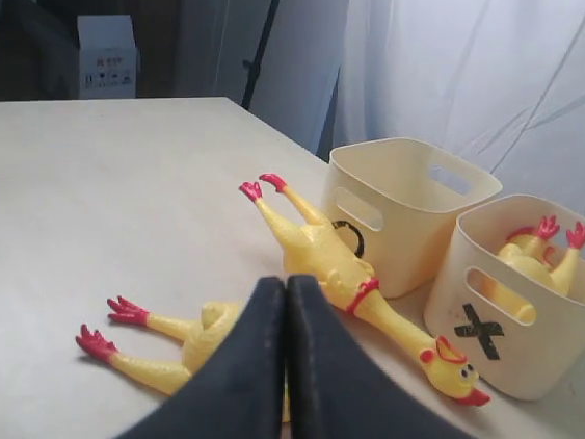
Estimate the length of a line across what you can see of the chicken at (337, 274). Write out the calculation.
True span ~ 35.6 cm
Edge pixels: (246, 182), (465, 404)
Span in the image = sqrt((465 - 246)**2 + (404 - 182)**2) = 312 px
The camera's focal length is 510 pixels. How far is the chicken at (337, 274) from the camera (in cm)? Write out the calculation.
Distance from the camera = focal length * true span / span in the image = 510 * 35.6 / 312 = 58.2 cm
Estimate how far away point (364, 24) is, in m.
1.211
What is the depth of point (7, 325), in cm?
48.7
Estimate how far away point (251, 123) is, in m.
1.130
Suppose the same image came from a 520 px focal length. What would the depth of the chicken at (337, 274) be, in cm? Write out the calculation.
Distance from the camera = focal length * true span / span in the image = 520 * 35.6 / 312 = 59.3 cm
